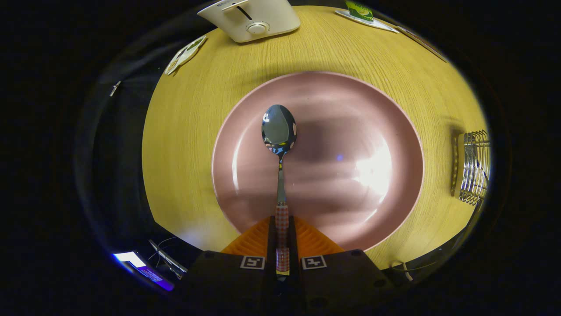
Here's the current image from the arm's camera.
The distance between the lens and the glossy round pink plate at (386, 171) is 115 mm.
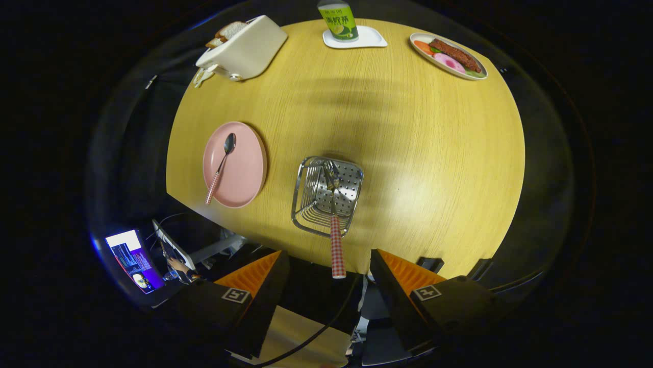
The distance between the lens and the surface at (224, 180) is 344 mm.
